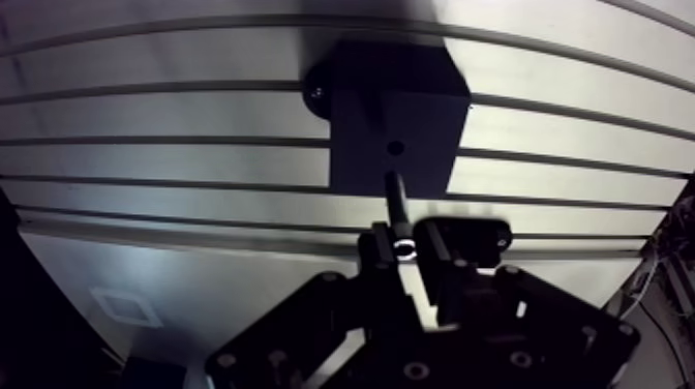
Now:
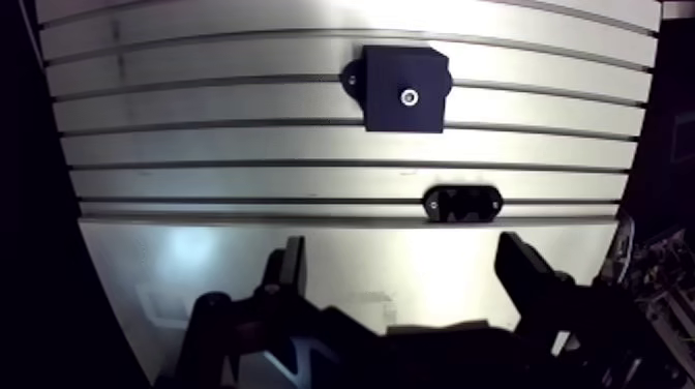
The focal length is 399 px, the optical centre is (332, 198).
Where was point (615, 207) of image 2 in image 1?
[642, 242]
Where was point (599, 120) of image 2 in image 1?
[650, 155]
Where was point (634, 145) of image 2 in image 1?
[683, 182]
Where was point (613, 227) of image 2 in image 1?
[636, 262]
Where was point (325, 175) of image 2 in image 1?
[288, 201]
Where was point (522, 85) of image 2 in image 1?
[566, 107]
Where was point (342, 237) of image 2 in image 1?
[310, 265]
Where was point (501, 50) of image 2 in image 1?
[547, 60]
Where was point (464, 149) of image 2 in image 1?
[474, 181]
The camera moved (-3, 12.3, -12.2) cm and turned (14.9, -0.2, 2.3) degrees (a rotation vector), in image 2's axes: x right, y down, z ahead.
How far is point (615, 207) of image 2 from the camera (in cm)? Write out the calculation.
In image 1: (642, 242)
Lens distortion: too large to triangulate
Depth ≈ 48.0 cm
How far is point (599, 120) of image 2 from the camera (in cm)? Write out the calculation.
In image 1: (650, 155)
Lens distortion: too large to triangulate
Depth ≈ 41.8 cm
